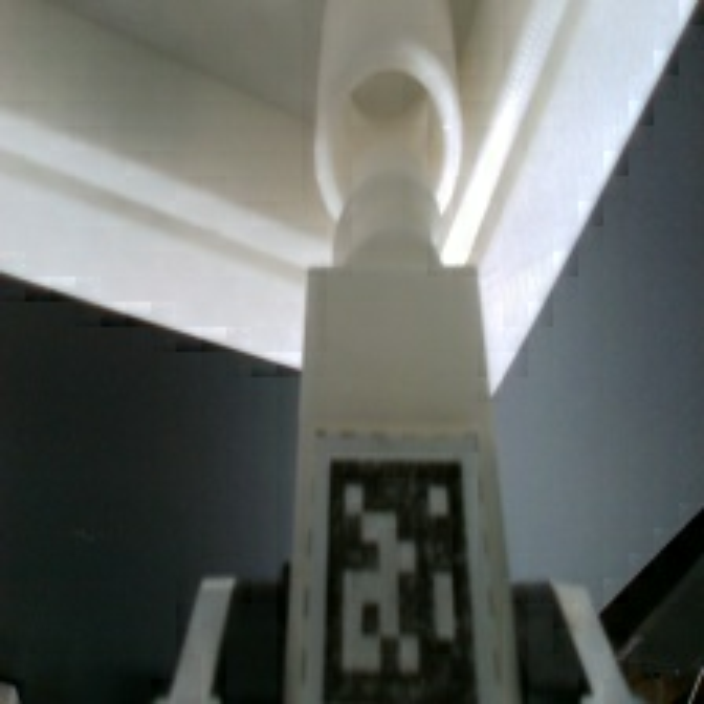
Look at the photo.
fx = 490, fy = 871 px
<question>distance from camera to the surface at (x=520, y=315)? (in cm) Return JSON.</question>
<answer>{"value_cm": 13.5}</answer>
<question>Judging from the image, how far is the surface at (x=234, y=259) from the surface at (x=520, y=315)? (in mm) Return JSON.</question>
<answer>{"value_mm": 77}</answer>
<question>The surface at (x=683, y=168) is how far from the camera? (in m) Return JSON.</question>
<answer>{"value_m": 0.151}</answer>
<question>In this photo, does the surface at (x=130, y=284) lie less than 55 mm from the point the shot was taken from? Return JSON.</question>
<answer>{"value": false}</answer>
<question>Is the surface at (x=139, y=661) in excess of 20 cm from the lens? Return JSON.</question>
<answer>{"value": true}</answer>
